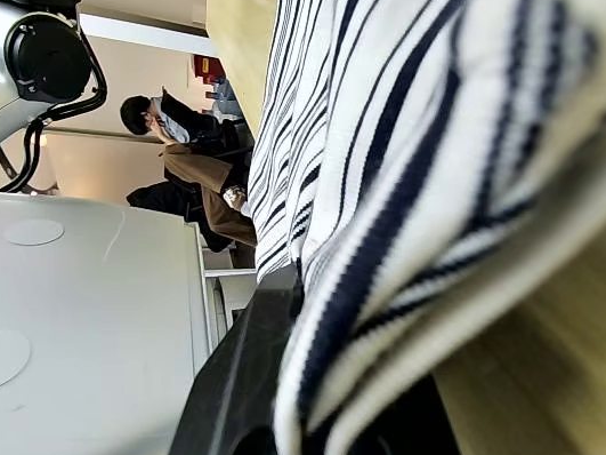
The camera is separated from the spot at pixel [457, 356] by 89 mm.
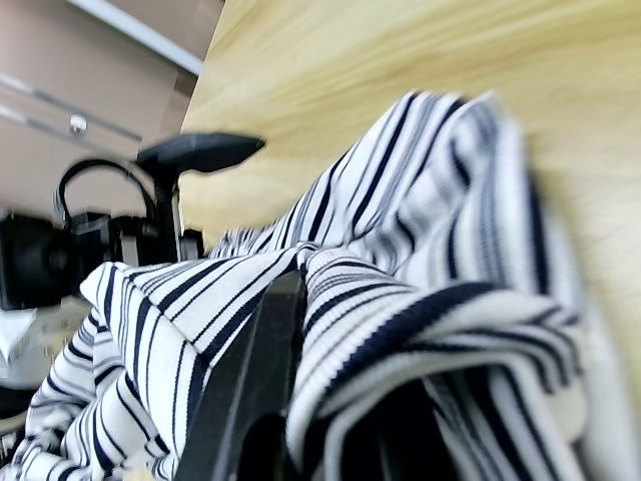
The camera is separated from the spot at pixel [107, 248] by 177 mm.
